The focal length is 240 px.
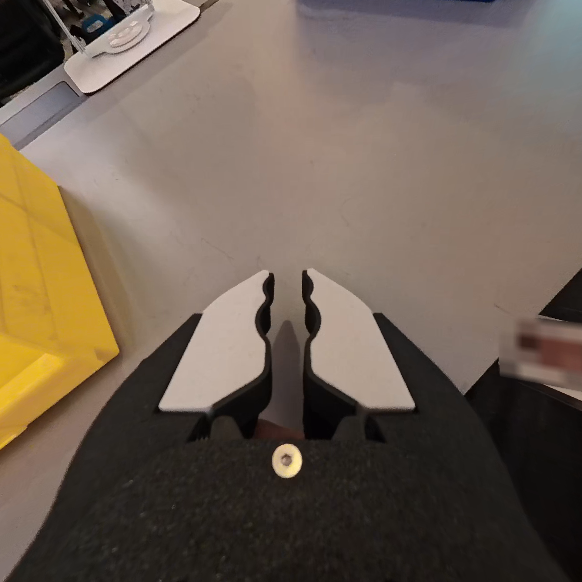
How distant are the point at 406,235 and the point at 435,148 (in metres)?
0.086

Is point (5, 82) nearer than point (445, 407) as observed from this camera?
No

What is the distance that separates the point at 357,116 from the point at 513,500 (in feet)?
0.898

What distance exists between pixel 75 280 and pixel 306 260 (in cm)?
18.9

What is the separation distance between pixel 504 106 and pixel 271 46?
276 mm

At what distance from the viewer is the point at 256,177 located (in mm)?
230

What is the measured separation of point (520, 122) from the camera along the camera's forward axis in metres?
0.187

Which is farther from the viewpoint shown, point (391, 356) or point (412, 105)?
point (412, 105)

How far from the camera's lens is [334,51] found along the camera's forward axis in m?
0.274

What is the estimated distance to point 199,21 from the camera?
1.239 feet

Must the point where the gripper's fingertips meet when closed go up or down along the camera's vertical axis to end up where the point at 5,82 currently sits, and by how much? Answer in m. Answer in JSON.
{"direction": "up", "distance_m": 0.992}

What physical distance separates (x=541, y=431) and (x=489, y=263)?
93mm

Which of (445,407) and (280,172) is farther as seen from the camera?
(280,172)

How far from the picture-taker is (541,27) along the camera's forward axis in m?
0.217

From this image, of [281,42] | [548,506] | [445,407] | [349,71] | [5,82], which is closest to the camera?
[445,407]

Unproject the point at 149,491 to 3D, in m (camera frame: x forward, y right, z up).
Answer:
(0.045, -0.026, -0.037)

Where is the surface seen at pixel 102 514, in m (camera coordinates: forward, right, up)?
(0.042, -0.032, -0.039)

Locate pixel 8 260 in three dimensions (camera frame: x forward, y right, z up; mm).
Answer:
(148, -172, 19)

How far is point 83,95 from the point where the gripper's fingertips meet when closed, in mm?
488

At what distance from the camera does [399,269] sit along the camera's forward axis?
0.168 meters

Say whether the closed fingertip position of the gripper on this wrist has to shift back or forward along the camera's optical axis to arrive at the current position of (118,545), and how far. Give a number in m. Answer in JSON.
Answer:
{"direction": "back", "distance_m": 0.104}

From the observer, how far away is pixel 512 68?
0.208 metres

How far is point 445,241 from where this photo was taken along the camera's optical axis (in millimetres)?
167

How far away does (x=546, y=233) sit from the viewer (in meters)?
0.154

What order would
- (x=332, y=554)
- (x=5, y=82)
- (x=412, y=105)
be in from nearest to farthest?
(x=332, y=554) → (x=412, y=105) → (x=5, y=82)

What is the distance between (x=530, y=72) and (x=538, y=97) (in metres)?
0.031

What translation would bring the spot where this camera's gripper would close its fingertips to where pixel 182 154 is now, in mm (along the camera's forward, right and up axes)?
(125, -118, 140)
